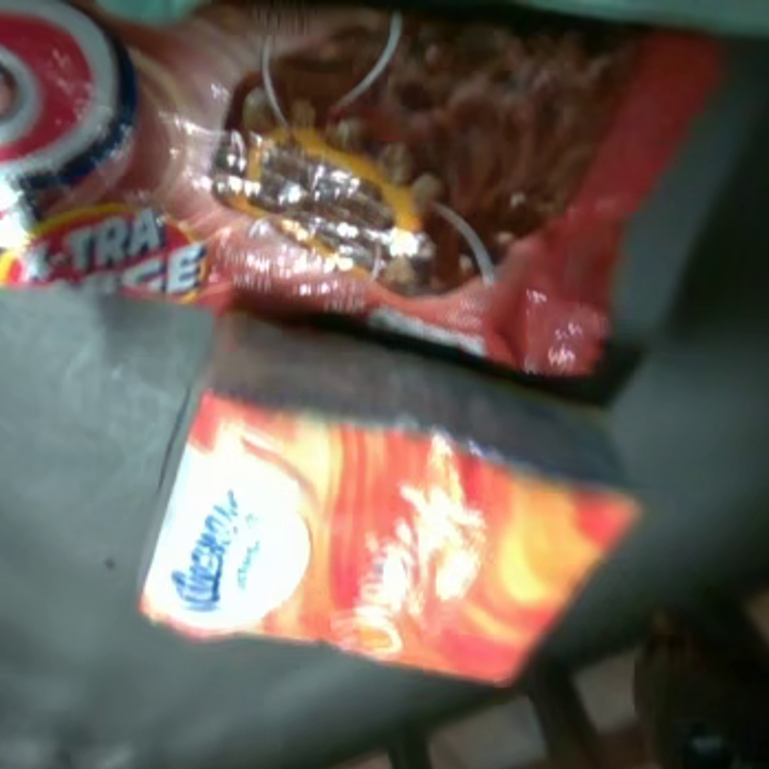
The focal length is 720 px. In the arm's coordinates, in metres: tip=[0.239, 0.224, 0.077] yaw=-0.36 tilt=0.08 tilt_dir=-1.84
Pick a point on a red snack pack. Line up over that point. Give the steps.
Red snack pack: at (382, 166)
Spot straight below the gripper: (280, 538)
Error right in the image ≈ 0.013 m
Error up in the image ≈ 0.055 m
Image right, in the arm's axes = (cos(yaw), sin(yaw)) = (cos(-0.36), sin(-0.36)) = (0.936, -0.352)
Image up, in the arm's axes = (-sin(yaw), cos(yaw)) = (0.352, 0.936)
Move = error right * image right + error up * image up = 0.013 * (0.936, -0.352) + 0.055 * (0.352, 0.936) = (0.032, 0.047) m
New position = tip + move = (0.239, 0.224) + (0.032, 0.047) = (0.271, 0.271) m
Length of the move = sqrt(0.032^2 + 0.047^2) = 0.057 m
Lined up before the move (within 0.02 m)? 0.057 >= 0.02, so no
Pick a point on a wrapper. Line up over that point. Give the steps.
Wrapper: at (402, 507)
Spot straight below the gripper: (280, 538)
Error right in the image ≈ 0.019 m
Error up in the image ≈ 0.005 m
Image right, in the arm's axes = (cos(yaw), sin(yaw)) = (cos(-0.36), sin(-0.36)) = (0.936, -0.352)
Image up, in the arm's axes = (-sin(yaw), cos(yaw)) = (0.352, 0.936)
Move = error right * image right + error up * image up = 0.019 * (0.936, -0.352) + 0.005 * (0.352, 0.936) = (0.020, -0.002) m
New position = tip + move = (0.239, 0.224) + (0.020, -0.002) = (0.259, 0.222) m
Length of the move = sqrt(0.020^2 + (-0.002)^2) = 0.02010 m
Lined up before the move (within 0.02 m)? 0.02010 >= 0.02, so no
